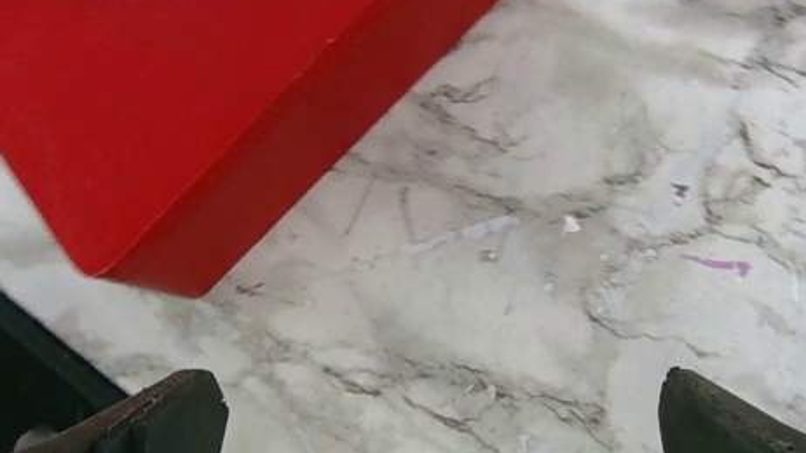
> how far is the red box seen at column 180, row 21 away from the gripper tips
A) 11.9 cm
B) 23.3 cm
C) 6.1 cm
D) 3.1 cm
B
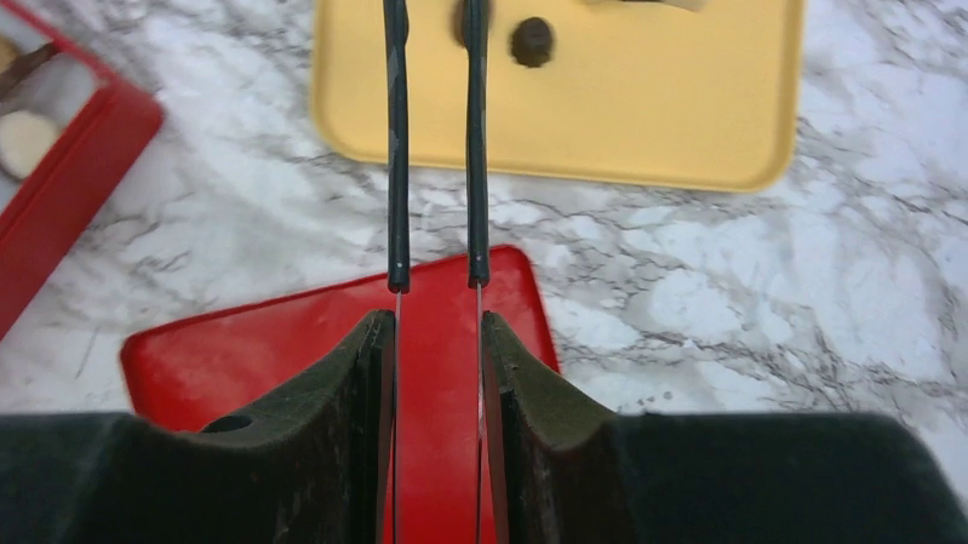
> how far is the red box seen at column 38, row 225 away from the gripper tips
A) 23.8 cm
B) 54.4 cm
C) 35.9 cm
A
